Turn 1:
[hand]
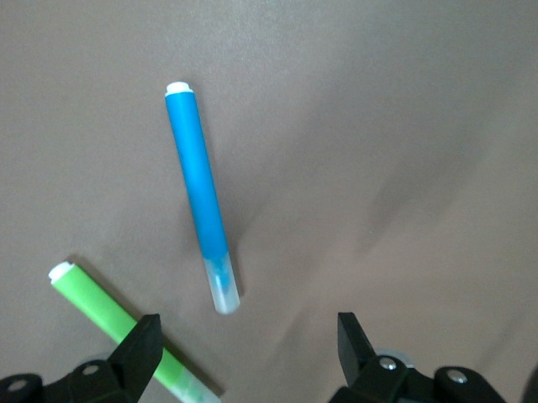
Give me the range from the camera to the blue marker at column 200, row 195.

17.4 cm

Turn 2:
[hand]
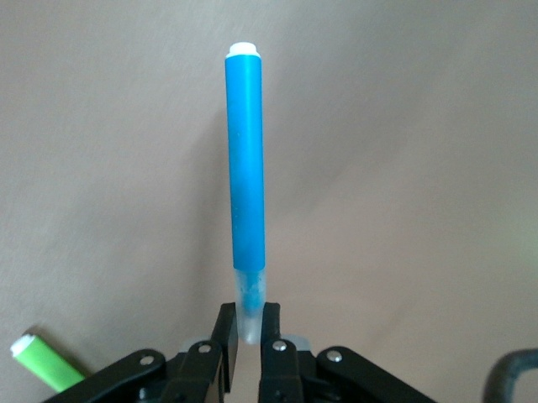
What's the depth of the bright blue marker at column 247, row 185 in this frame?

13.2 cm

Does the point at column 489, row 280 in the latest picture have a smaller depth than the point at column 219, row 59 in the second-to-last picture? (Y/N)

N

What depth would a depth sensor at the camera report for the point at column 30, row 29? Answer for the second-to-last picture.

16.7 cm

